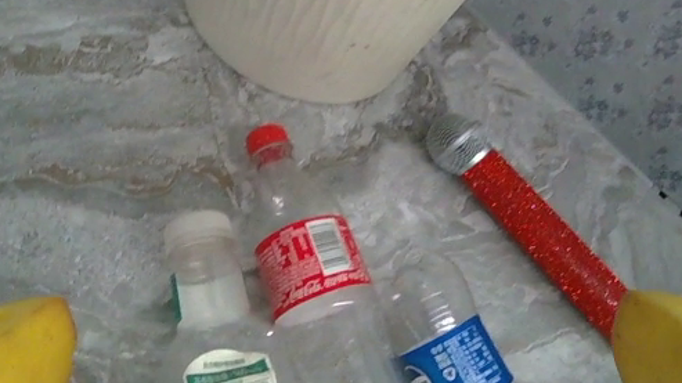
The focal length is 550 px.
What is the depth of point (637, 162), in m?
0.66
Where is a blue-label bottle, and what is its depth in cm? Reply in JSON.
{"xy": [451, 371], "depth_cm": 30.9}
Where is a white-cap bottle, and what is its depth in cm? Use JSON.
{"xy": [205, 266], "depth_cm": 30.0}
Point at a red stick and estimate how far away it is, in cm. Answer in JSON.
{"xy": [527, 219], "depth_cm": 43.1}
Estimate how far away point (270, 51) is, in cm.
41.2
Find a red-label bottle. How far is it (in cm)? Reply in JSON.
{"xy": [306, 260], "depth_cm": 30.9}
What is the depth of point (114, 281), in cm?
31.6
